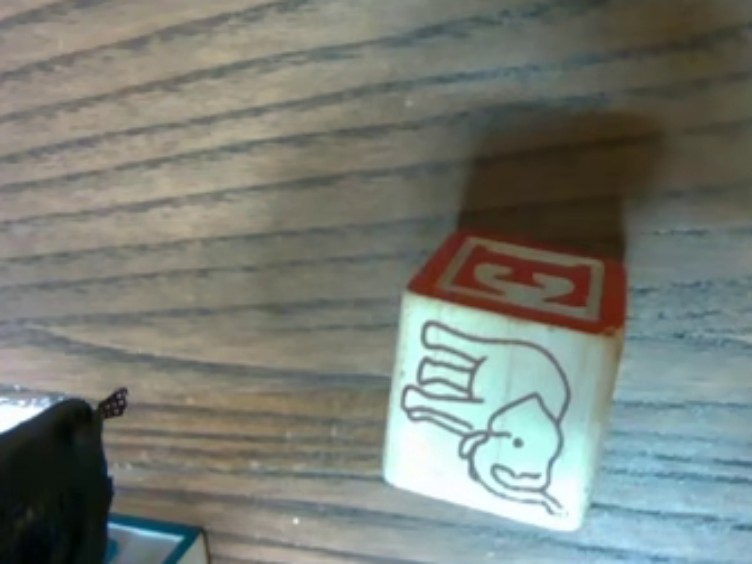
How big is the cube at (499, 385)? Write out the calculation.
Physical size ≈ 3.9 cm
Endpoints: (476, 506), (528, 245)
Size in pixels = sqrt((528 - 476)^2 + (506 - 245)^2) = 266 px
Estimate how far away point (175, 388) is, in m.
0.147
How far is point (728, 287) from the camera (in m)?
0.117
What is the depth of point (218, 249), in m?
0.136
